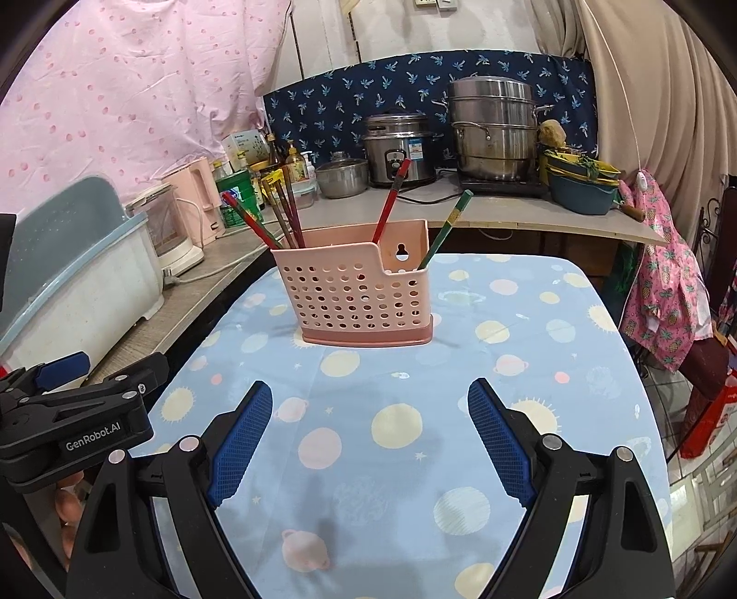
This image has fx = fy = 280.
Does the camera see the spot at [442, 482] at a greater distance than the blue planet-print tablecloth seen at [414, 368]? No.
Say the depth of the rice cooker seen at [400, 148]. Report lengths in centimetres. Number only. 80.3
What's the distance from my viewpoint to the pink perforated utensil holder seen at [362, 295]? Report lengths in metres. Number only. 0.333
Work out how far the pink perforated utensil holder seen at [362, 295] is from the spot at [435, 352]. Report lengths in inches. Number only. 4.5
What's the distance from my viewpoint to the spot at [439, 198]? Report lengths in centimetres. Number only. 76.3
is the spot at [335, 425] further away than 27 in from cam No.
